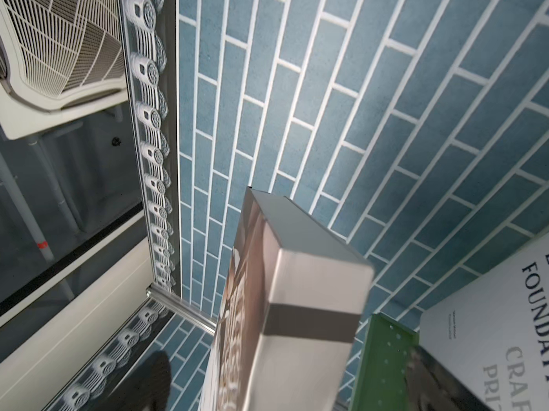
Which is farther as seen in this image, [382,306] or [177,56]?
[382,306]

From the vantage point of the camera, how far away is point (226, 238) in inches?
24.49

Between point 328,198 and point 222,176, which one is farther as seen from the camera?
point 222,176

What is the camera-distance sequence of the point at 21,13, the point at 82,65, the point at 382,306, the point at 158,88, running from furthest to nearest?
the point at 82,65
the point at 21,13
the point at 382,306
the point at 158,88

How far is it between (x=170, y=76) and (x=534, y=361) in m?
0.559

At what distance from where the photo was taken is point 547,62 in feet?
0.864

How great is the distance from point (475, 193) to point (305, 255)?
0.366 metres

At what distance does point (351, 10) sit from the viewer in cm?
31.0

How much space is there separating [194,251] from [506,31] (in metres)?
0.688

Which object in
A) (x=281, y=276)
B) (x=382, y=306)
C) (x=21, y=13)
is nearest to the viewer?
(x=281, y=276)

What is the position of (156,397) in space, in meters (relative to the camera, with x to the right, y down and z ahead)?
(-0.037, 0.058, 0.085)

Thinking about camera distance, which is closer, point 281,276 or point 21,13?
point 281,276

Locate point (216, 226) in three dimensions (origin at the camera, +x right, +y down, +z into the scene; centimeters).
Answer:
(-13.2, 4.7, 61.3)

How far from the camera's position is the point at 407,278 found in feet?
1.542

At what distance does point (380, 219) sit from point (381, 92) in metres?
0.186

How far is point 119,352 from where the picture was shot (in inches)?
30.70

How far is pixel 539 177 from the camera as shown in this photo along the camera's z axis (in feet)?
1.024

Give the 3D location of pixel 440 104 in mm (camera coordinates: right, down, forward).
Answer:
(203, -115, 320)

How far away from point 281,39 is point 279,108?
0.085 m

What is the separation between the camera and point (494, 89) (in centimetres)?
29.1

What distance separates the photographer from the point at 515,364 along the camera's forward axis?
219 mm

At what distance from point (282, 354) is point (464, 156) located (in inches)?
13.94

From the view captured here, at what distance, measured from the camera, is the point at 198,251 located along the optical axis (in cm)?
70.1
